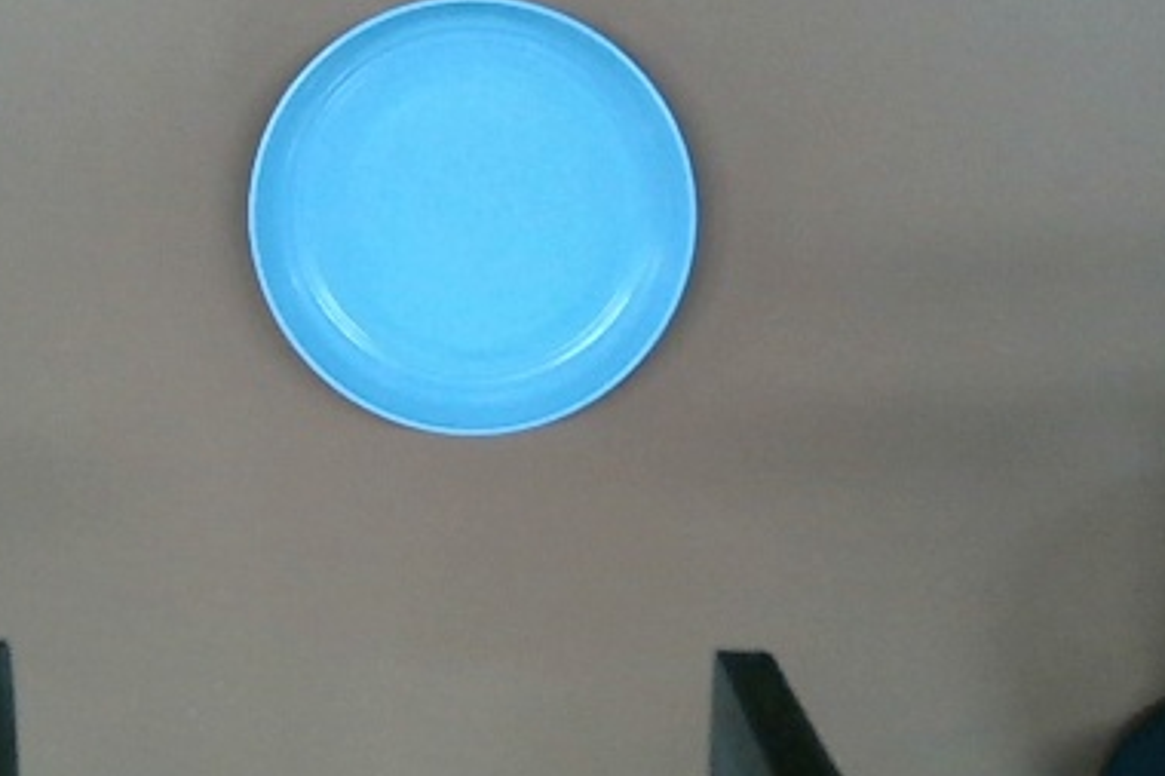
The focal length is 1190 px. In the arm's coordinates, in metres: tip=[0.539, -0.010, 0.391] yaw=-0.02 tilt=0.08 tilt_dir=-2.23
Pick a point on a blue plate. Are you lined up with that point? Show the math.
Blue plate: pixel (476, 188)
Spot straight below the gripper: (459, 228)
Offset right in the image ≈ 0.009 m
Offset up in the image ≈ 0.018 m
Image right, in the arm's axes = (cos(yaw), sin(yaw)) = (cos(-0.02), sin(-0.02)) = (1.000, -0.020)
Image up, in the arm's axes = (-sin(yaw), cos(yaw)) = (0.020, 1.000)
Move = offset right × image right + offset up × image up = 0.009 × (1.000, -0.020) + 0.018 × (0.020, 1.000) = (0.009, 0.018) m
Target = tip + move = (0.539, -0.010) + (0.009, 0.018) = (0.548, 0.008) m
Length of the move = √(0.009² + 0.018²) = 0.02012 m
Lined up (within 0.02 m)? 0.02012 ≥ 0.02, so no
